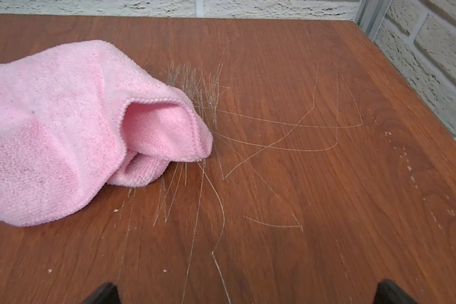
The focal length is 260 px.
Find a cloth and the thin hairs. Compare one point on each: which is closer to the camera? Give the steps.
Cloth: pixel (24, 139), depth ≈ 16.8 cm
Thin hairs: pixel (203, 91), depth ≈ 26.3 cm
Depths: 16.8 < 26.3
Closer: cloth
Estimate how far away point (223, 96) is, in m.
0.262
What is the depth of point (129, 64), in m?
0.173
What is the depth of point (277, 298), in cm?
15.4
